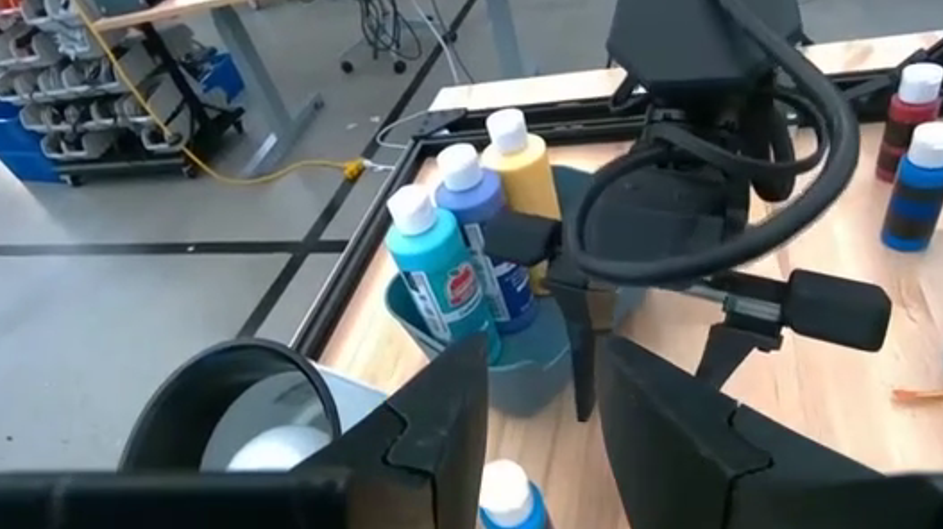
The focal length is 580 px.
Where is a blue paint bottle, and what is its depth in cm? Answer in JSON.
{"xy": [926, 174], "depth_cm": 40.9}
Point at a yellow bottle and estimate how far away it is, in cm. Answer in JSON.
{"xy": [516, 158], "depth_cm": 42.8}
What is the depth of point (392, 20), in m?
3.31
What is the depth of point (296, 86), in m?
3.39
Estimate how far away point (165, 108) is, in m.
2.66
